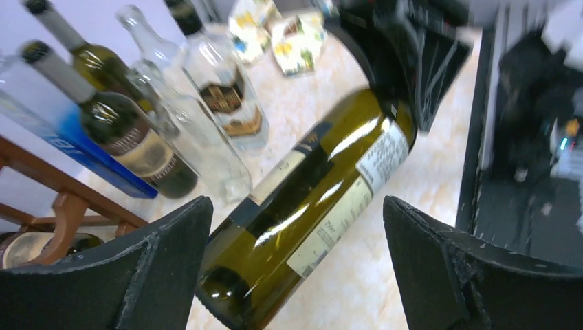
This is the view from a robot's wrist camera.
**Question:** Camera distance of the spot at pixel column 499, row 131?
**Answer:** 17.5 inches

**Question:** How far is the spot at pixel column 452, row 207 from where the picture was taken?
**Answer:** 16.2 inches

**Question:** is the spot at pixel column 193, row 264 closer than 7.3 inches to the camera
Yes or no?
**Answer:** Yes

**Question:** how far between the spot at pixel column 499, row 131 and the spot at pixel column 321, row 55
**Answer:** 14.7 inches

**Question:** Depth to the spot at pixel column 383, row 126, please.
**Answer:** 8.6 inches

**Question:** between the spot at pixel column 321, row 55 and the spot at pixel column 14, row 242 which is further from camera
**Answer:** The spot at pixel column 321, row 55

